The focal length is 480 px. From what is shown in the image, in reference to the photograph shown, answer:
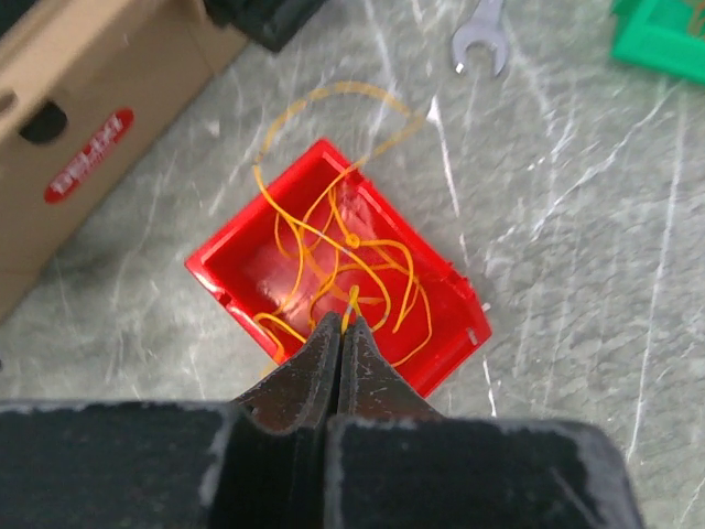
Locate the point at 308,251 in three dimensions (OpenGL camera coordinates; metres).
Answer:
(-0.033, 0.010, -0.369)

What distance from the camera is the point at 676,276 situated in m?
0.385

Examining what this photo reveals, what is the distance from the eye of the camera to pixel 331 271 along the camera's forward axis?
0.371m

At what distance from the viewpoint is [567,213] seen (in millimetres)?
386

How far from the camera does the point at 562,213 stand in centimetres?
38.6

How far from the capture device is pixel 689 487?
373mm

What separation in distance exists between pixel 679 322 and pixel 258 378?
346 millimetres

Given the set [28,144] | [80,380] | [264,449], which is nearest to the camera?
[264,449]

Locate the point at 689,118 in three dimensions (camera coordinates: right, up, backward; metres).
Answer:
(0.289, 0.125, -0.395)

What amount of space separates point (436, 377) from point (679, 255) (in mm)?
238

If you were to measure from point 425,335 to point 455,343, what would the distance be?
4.0 centimetres

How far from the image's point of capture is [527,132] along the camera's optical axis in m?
0.390

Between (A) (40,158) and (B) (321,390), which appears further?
(A) (40,158)

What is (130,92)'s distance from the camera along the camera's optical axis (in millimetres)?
294

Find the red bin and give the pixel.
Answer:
[243,259]

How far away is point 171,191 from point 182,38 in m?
0.121

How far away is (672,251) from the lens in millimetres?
387

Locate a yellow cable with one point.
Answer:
(351, 295)

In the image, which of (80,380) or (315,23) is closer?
(80,380)
